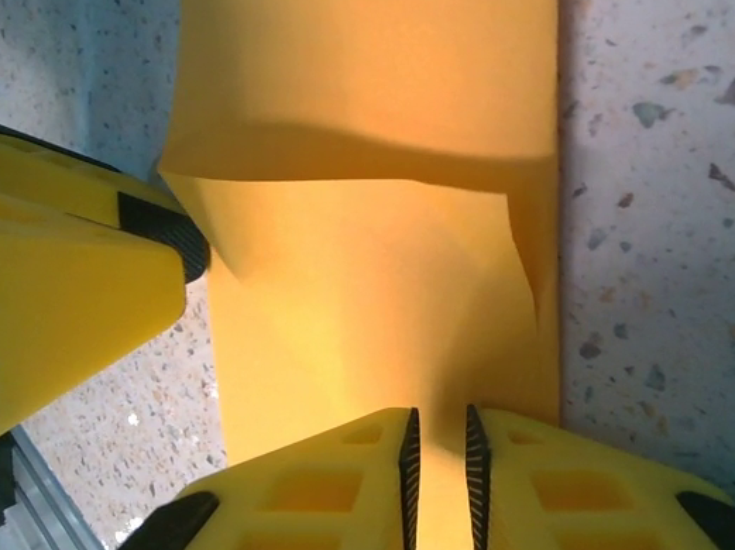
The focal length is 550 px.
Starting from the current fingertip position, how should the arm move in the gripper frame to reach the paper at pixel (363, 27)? left by 1.4 cm, up by 6.1 cm and forward by 3.4 cm
